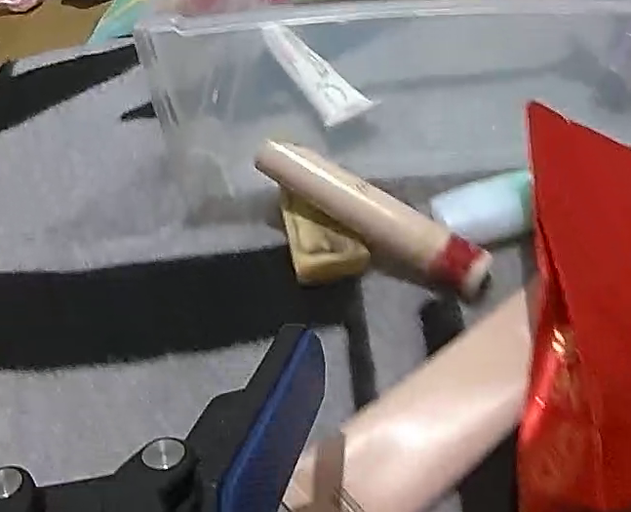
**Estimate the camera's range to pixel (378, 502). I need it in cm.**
14.3 centimetres.

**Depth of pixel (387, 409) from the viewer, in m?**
0.156 metres.

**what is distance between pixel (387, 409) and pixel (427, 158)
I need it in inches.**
3.9 inches.

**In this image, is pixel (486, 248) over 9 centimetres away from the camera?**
Yes.

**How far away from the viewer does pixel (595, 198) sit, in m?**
0.154 metres.

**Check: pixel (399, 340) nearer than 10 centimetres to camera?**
No.

